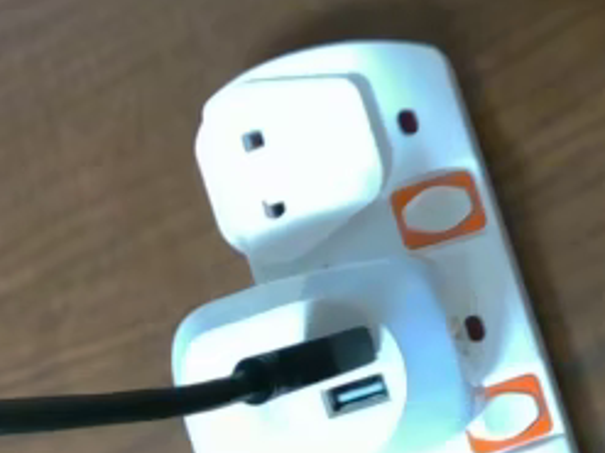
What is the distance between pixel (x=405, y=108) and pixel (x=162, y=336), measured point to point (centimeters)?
10.8
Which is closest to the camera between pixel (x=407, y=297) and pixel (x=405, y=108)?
pixel (x=407, y=297)
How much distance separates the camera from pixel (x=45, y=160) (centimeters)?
27.3
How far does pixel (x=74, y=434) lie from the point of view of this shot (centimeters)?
26.5
